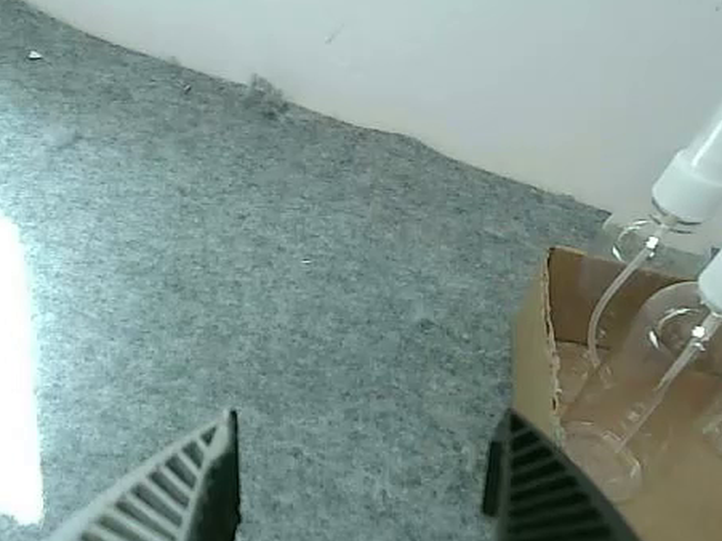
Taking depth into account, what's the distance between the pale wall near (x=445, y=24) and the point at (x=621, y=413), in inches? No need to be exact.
10

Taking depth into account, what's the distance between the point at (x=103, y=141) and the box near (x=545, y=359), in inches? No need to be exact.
11

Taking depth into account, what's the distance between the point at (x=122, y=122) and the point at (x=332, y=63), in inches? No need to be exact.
6

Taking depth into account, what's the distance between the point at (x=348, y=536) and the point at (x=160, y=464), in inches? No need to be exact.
7

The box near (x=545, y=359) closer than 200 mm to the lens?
no

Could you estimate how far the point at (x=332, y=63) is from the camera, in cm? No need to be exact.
49

